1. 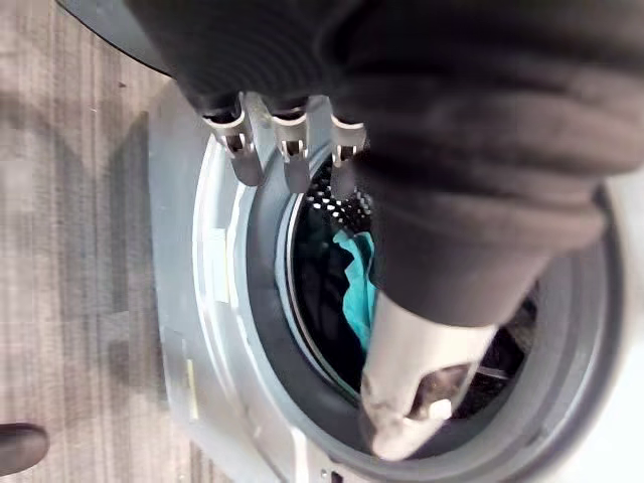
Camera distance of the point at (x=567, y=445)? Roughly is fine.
From the viewpoint of this photo, the point at (x=567, y=445) is 143 mm away.
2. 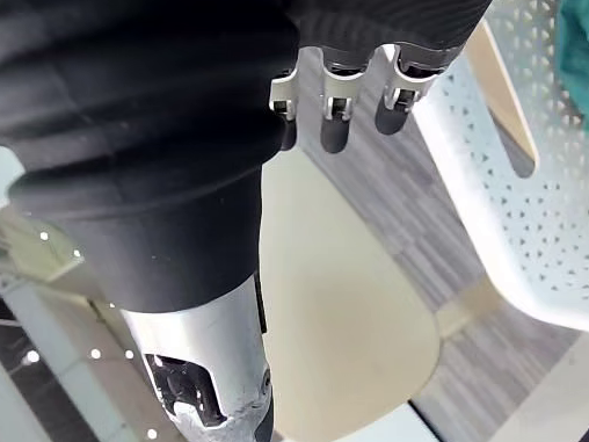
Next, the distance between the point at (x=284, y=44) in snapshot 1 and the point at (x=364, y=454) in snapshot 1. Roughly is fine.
Taking depth into account, the point at (x=284, y=44) in snapshot 1 and the point at (x=364, y=454) in snapshot 1 are 277 mm apart.
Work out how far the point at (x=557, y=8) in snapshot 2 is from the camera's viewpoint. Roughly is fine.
Looking through the camera, the point at (x=557, y=8) in snapshot 2 is about 198 mm away.
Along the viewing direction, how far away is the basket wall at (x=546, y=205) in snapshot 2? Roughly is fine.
The picture puts the basket wall at (x=546, y=205) in snapshot 2 at a depth of 224 mm.
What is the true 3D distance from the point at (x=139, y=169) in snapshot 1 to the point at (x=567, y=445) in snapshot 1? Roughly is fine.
The distance of the point at (x=139, y=169) in snapshot 1 from the point at (x=567, y=445) in snapshot 1 is about 611 mm.
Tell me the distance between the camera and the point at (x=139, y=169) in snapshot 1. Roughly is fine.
Measured from the camera, the point at (x=139, y=169) in snapshot 1 is 512 mm away.
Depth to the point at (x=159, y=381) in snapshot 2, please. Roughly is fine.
The range from the camera to the point at (x=159, y=381) in snapshot 2 is 74 mm.
